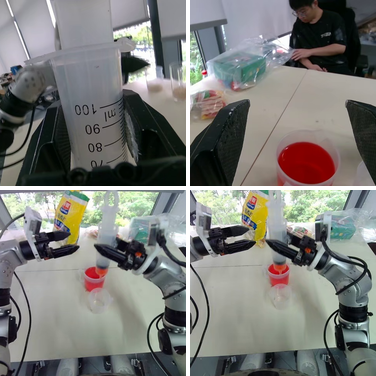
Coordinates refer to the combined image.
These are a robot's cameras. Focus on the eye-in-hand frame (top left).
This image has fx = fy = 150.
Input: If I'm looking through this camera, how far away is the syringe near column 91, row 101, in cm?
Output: It's roughly 7.3 cm from the lens.
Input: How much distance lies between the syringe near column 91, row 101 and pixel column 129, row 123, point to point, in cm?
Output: I get 2.3 cm.
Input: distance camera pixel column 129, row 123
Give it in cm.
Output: Roughly 7.8 cm.
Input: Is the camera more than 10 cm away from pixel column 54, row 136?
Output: Nope.
